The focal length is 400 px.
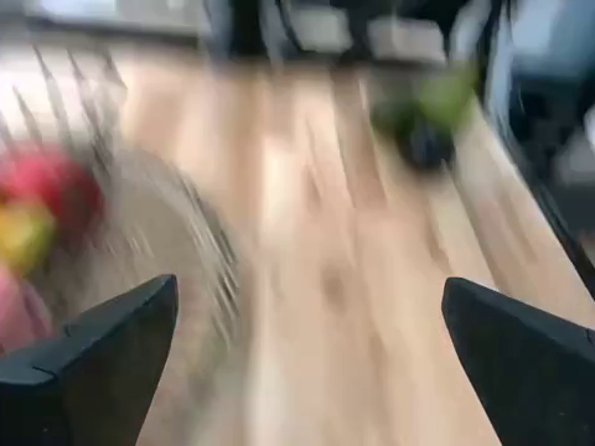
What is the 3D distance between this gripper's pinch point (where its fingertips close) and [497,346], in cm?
4.4

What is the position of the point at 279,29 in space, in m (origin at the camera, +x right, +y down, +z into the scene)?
(-0.027, -0.288, 0.595)

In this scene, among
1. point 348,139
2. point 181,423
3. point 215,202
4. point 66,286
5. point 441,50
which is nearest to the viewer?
point 181,423

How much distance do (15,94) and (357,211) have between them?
44.2cm

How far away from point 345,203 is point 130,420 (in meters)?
0.366

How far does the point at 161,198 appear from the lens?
38.5 cm

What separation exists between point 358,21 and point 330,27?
4.3 cm

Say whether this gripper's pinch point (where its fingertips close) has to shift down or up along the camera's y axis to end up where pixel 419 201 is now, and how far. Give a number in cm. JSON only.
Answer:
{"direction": "up", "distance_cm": 4.4}

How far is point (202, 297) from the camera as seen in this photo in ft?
1.089

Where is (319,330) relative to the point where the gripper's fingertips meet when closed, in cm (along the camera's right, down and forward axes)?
(1.1, 6.8, 22.0)

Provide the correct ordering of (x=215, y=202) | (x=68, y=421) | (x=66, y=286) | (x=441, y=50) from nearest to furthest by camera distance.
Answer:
(x=68, y=421) < (x=66, y=286) < (x=215, y=202) < (x=441, y=50)

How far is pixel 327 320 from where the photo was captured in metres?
0.336

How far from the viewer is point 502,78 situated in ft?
1.908

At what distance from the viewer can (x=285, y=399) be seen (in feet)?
0.956

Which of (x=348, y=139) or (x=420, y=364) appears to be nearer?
(x=420, y=364)

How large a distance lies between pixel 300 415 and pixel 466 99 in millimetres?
418

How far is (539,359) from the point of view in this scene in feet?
0.243

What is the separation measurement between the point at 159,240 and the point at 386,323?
209 mm

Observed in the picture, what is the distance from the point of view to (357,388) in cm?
30.7

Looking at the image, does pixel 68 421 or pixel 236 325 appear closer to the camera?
pixel 68 421

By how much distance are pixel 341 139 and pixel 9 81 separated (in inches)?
16.99

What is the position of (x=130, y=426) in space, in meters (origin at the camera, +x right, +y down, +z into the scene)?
(-0.034, 0.041, 0.079)

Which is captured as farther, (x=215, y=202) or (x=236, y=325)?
(x=215, y=202)

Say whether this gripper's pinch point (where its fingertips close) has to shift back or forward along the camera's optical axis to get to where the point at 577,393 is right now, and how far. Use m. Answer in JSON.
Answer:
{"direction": "back", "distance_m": 0.043}

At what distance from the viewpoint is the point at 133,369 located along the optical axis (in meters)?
0.078

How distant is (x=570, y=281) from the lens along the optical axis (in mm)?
398

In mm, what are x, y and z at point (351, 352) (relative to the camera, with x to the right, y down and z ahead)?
(43, 105, 325)
